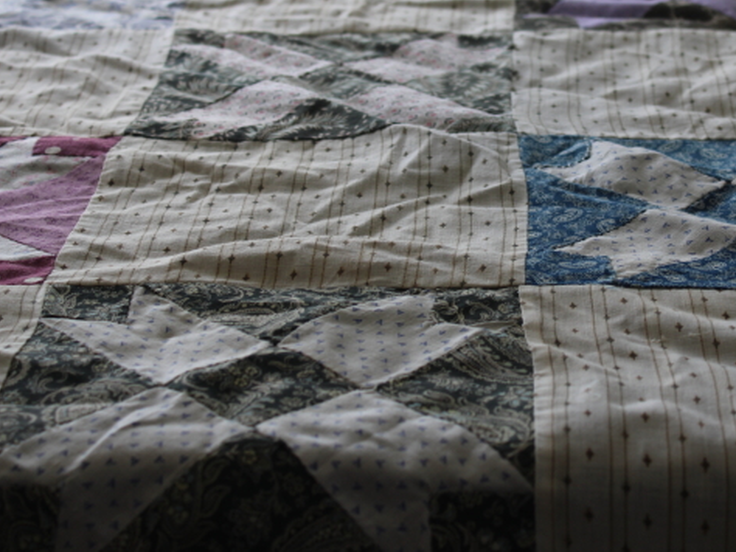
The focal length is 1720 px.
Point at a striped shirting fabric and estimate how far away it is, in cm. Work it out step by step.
Position in the image: (306, 211)
Endpoints: (78, 225), (525, 207)
Size in the image = √((525 - 78)² + (225 - 207)²) = 447 px
Actual size ≈ 21.5 cm
Depth = focal length × actual size / size in the image = 1720 × 21.5 / 447 = 82.7 cm
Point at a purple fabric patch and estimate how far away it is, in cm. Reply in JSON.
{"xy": [36, 208], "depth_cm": 82.7}
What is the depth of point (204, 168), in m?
0.860
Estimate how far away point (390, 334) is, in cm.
74.3
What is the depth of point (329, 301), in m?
0.761
